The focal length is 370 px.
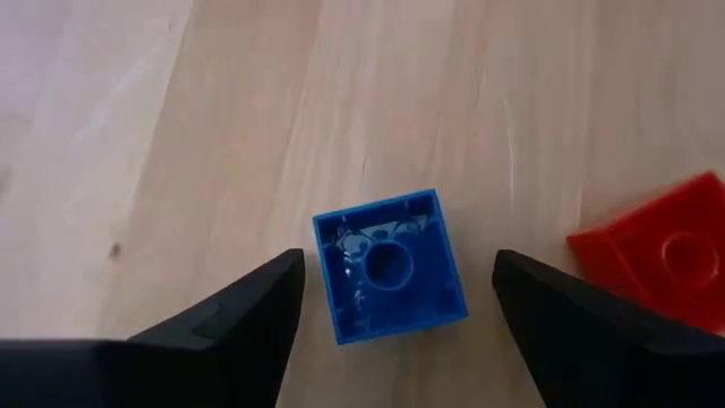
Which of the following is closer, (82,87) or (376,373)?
(376,373)

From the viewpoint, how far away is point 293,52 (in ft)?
0.406

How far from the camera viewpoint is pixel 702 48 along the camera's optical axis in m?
0.115

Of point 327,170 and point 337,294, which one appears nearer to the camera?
point 337,294

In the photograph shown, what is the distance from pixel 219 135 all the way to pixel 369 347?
82mm

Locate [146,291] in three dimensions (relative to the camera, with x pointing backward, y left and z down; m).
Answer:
(-0.113, 0.068, 0.026)

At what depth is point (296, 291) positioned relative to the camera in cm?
9.9

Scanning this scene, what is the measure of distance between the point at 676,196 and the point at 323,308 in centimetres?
9.6

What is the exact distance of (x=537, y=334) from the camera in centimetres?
8.4

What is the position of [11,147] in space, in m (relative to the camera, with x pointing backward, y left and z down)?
(-0.124, 0.121, -0.020)

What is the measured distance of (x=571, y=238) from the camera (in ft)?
0.343

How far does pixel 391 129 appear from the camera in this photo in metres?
0.117

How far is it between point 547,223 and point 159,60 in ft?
0.456

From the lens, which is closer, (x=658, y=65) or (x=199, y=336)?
(x=199, y=336)

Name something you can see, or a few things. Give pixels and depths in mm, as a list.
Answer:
- small blue block (390,270): 94 mm
- small red block (665,255): 86 mm

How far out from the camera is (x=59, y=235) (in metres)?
0.118

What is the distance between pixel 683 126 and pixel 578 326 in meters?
0.084

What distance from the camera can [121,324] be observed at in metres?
0.112
